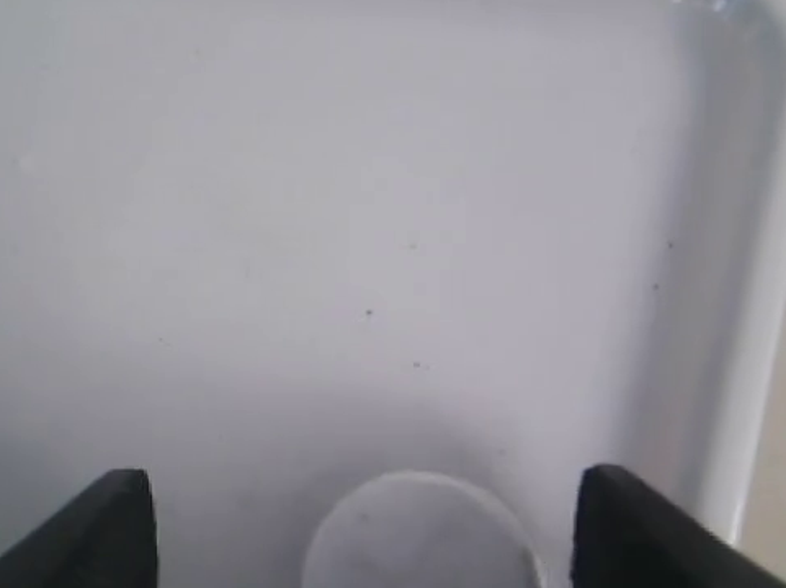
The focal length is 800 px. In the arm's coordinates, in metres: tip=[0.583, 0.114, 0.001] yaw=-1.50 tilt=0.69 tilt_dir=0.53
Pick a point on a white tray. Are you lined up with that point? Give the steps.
White tray: at (272, 227)
Going straight down, the gripper lands at: (420, 526)
Gap right in the picture ≈ -0.034 m
Gap up in the picture ≈ 0.063 m
Picture right, in the arm's axes = (cos(yaw), sin(yaw)) = (cos(-1.50), sin(-1.50)) = (0.071, -0.997)
Picture up, in the arm's axes = (-sin(yaw), cos(yaw)) = (0.997, 0.071)
Move = gap right × picture right + gap up × picture up = -0.034 × (0.071, -0.997) + 0.063 × (0.997, 0.071) = (0.060, 0.038) m
Target = tip + move = (0.583, 0.114) + (0.060, 0.038) = (0.643, 0.152) m
Length of the move = √(0.060² + 0.038²) = 0.071 m
Lined up (within 0.02 m)? 0.071 ≥ 0.02, so no
